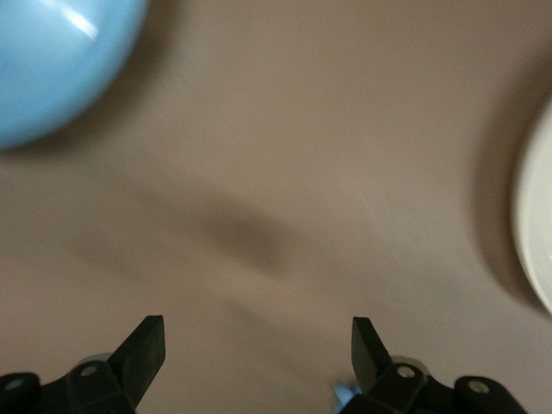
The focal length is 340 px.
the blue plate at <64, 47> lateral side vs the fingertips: Left.
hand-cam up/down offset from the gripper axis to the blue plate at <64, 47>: Up 14.5 centimetres.
